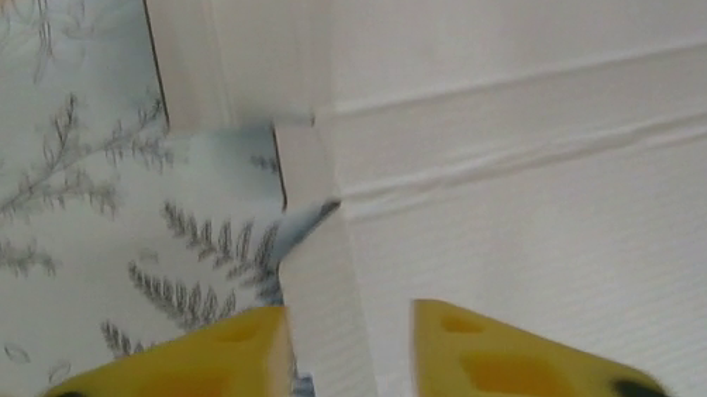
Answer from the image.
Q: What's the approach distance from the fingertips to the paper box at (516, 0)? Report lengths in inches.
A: Something like 4.6 in.
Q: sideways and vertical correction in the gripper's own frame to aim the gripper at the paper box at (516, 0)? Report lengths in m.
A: It's 0.059 m right and 0.029 m up in the gripper's frame.
